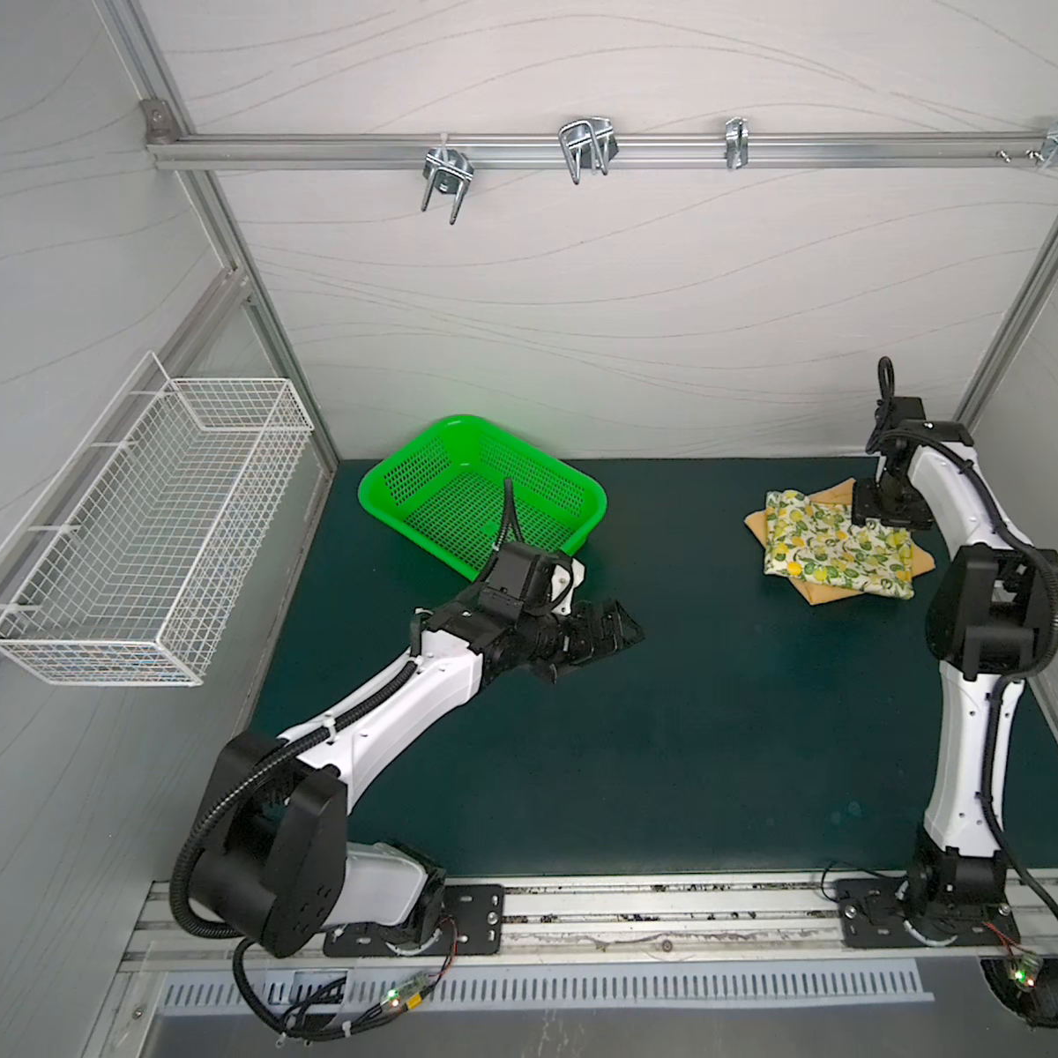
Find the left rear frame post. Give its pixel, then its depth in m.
(214, 212), 0.875 m
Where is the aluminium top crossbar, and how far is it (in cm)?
(1021, 145), 81.8 cm
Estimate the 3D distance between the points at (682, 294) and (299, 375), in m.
0.66
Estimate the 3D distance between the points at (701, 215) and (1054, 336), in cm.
57.4
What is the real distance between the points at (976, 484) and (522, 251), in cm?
68.8
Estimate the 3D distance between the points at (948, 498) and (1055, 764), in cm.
47.6
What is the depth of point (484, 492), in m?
1.18
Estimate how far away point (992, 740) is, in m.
0.64
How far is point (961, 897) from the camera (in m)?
0.66
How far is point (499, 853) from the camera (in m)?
0.80
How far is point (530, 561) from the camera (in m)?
0.67
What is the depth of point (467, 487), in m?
1.19
